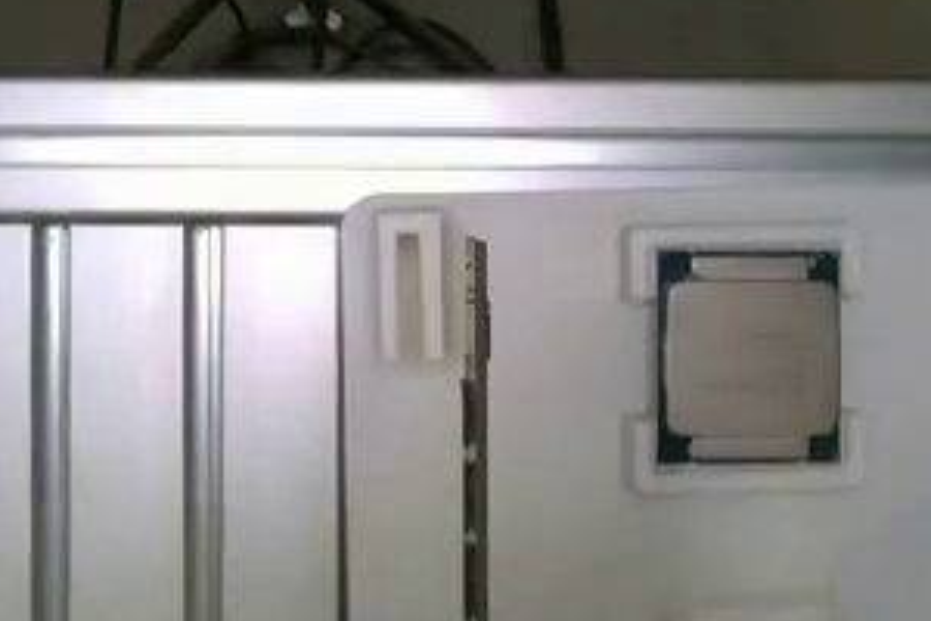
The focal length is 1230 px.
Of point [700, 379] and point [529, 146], point [700, 379] is higher.
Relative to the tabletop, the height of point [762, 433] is 0.8 inches.
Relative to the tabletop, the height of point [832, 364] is 0.8 inches.
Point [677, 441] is 0.7 inches above the tabletop.
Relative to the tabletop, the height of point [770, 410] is 0.8 inches.
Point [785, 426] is 0.8 inches above the tabletop.
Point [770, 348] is 0.8 inches above the tabletop.
